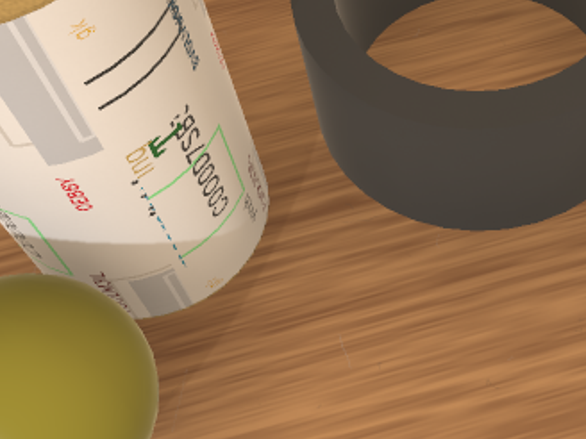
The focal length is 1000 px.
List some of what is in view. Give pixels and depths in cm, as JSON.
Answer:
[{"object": "can", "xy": [50, 38], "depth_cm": 18.1}, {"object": "ball", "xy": [25, 398], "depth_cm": 21.0}]

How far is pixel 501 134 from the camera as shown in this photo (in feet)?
0.76

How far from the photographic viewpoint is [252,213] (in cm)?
26.7

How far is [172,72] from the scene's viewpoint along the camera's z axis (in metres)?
0.21

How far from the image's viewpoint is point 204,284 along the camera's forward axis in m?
0.27

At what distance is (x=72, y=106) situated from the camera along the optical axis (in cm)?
19.6
